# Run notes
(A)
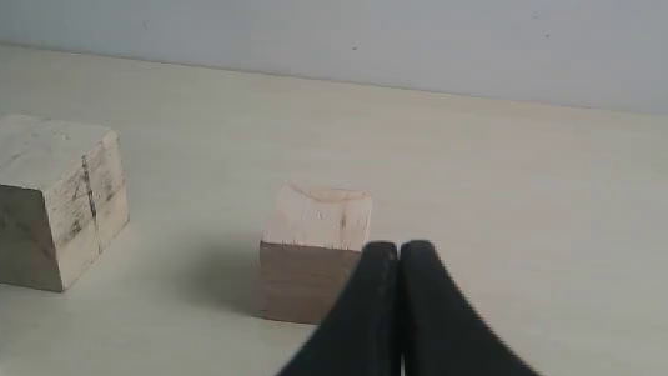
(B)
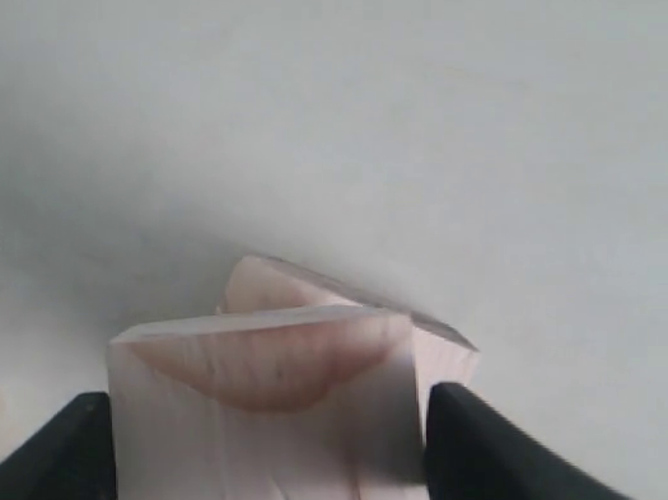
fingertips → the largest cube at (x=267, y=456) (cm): 0.9
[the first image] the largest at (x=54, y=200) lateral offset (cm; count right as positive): -19.8
